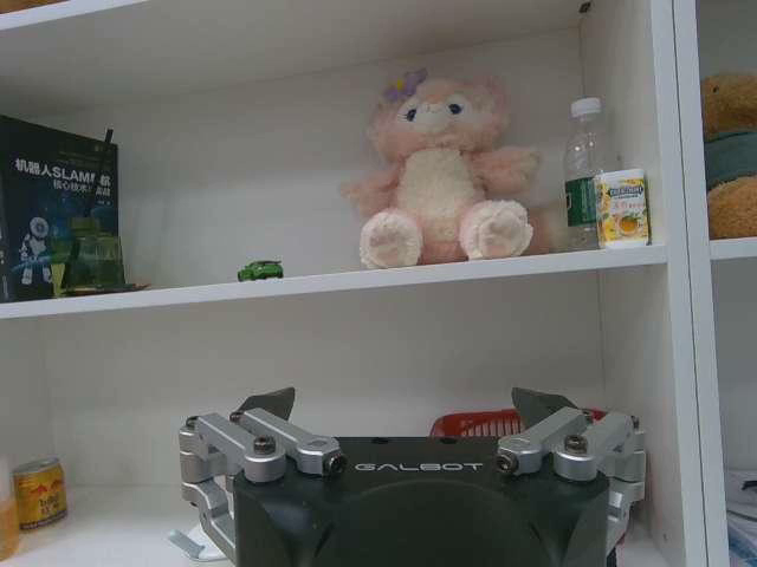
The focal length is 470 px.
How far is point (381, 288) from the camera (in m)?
0.729
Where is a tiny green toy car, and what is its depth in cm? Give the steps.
Pixel: (264, 268)
Endpoints: (238, 272), (282, 268)
Apparent size = sqrt((282 - 238)^2 + (272 - 268)^2) = 44 px
Actual size: about 5.7 cm
Distance from the camera = focal length * actual size / apparent size = 470 * 5.7 / 44 = 60.9 cm
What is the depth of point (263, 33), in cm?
60.6
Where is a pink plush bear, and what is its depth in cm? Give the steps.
Pixel: (434, 207)
Endpoints: (376, 172), (538, 158)
Apparent size = sqrt((538 - 376)^2 + (172 - 158)^2) = 163 px
Actual size: about 20.5 cm
Distance from the camera = focal length * actual size / apparent size = 470 * 20.5 / 163 = 59.1 cm
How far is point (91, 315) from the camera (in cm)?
82.4
